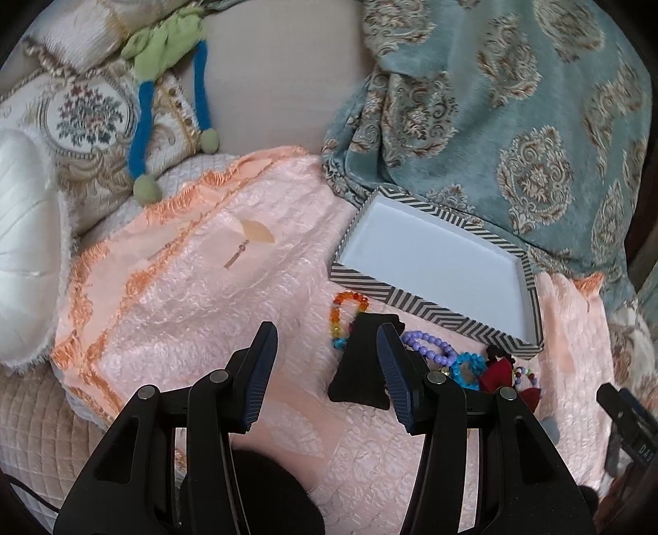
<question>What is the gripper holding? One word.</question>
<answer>Nothing</answer>
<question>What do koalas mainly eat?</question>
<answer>Koalas mainly eat eucalyptus leaves.</answer>
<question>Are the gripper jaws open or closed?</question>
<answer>They are open</answer>
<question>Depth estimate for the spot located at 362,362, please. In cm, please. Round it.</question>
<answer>Approx. 22 cm</answer>
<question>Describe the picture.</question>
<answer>Black robot grippers reach over a shiny pink cloth with a striped-edged tray, a black pouch and colorful beaded bracelets, surrounded by cushions and a teal patterned fabric.</answer>
